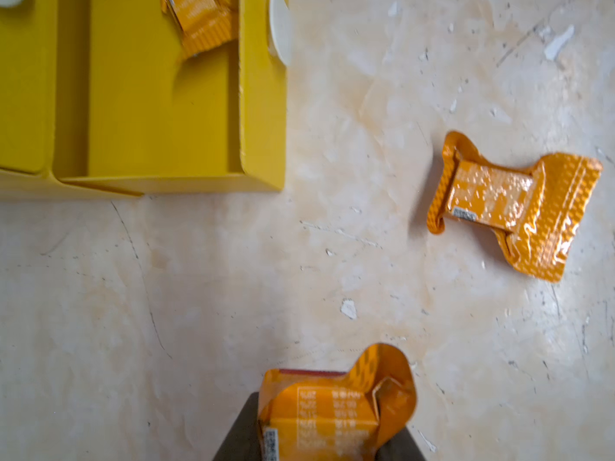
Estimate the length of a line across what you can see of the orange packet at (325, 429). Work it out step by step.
Real size ≈ 3.3 cm
Endpoints: (259, 429), (400, 429)
Size in pixels = 400 - 259 = 141 px
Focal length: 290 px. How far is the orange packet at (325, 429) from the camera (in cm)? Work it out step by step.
Depth = focal length · real size / size in pixels = 290 · 3.3 / 141 = 6.8 cm
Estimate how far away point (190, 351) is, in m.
0.241
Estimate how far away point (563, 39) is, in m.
0.178
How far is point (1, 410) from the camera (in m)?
0.295
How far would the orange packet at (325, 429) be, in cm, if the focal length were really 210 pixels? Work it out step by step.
Depth = focal length · real size / size in pixels = 210 · 3.3 / 141 = 4.9 cm
